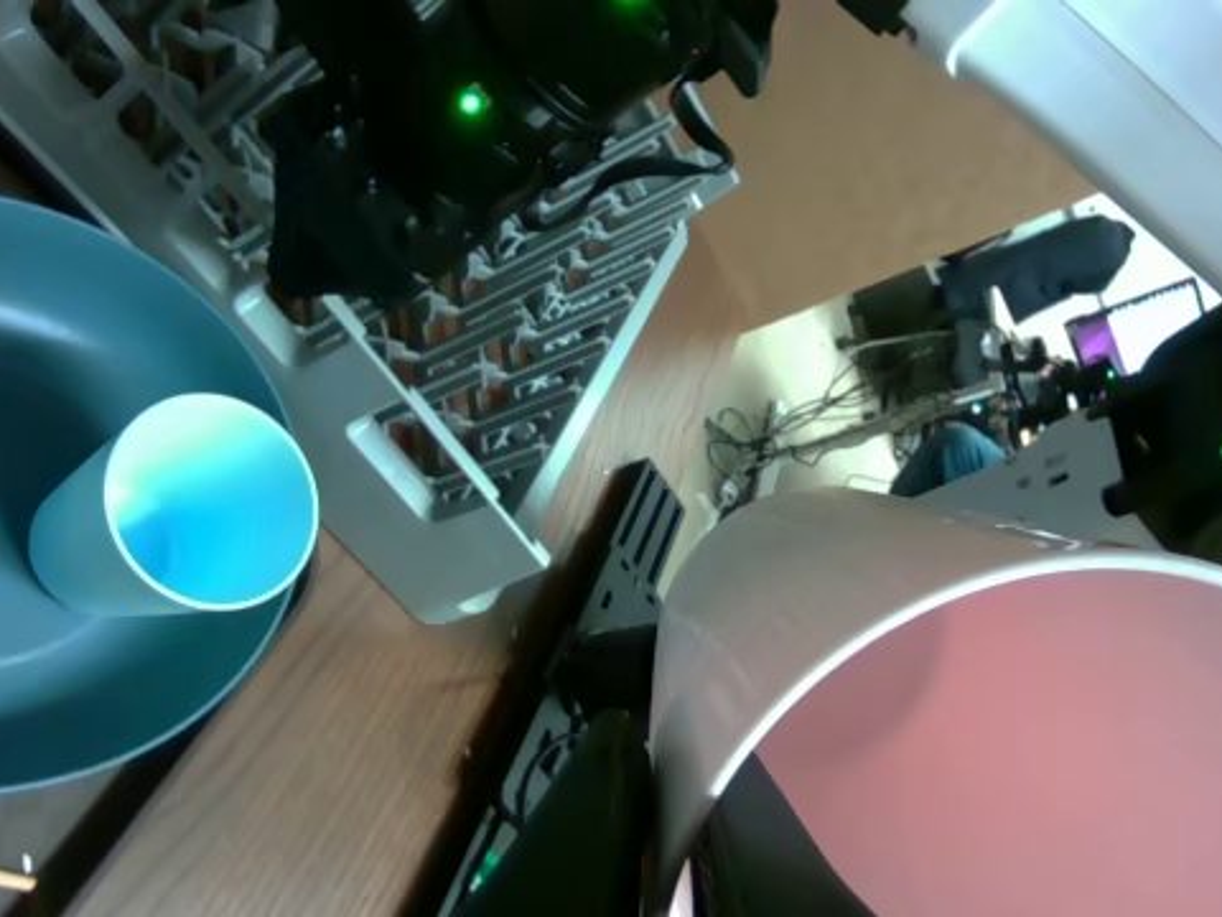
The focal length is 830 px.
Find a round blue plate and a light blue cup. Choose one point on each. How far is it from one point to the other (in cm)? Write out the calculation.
Round blue plate: at (19, 329), depth ≈ 31.5 cm
Light blue cup: at (171, 533), depth ≈ 33.2 cm
Gap across the image ≈ 9.4 cm
Depth gap = 33.2 − 31.5 = 1.7 cm
Straight-line distance = √(gap across the image² + depth gap²) = √(9.4² + 1.7²) = 9.6 cm
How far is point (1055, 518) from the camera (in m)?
0.315
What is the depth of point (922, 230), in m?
0.844
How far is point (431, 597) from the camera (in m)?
0.430
